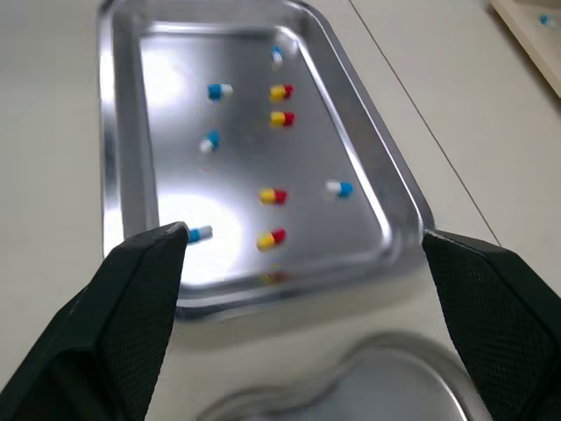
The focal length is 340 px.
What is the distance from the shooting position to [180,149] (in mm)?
250

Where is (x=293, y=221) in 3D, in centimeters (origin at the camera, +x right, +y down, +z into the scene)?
(0.8, 0.5, 23.8)

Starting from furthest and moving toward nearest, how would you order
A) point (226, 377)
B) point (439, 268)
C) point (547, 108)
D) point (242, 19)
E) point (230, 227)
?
point (547, 108) → point (242, 19) → point (230, 227) → point (226, 377) → point (439, 268)

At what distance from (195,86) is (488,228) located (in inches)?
10.50

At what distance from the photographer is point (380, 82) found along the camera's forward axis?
33.7 cm

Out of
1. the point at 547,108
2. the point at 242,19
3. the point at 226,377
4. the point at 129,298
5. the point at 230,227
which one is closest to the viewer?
the point at 129,298

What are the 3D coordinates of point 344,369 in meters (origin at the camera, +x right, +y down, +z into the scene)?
(0.035, 0.086, 0.189)

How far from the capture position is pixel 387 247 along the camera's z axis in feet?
0.781

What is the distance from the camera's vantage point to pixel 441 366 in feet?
0.640

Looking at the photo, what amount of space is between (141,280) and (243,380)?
131 mm

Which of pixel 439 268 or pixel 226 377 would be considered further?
pixel 226 377

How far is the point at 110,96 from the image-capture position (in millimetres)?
232

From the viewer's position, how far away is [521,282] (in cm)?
6.7

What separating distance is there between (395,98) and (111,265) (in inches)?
12.67

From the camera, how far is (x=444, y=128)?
1.053 ft

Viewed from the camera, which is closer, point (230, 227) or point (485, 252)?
point (485, 252)

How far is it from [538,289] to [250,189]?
19.6 cm

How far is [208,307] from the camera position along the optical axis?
0.565ft

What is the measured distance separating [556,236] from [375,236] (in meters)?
0.165

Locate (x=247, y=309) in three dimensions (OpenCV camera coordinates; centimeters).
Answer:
(-1.7, 4.8, 17.5)

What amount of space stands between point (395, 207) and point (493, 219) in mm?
96

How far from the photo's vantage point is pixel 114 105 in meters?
0.229

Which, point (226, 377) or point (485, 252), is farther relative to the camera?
point (226, 377)
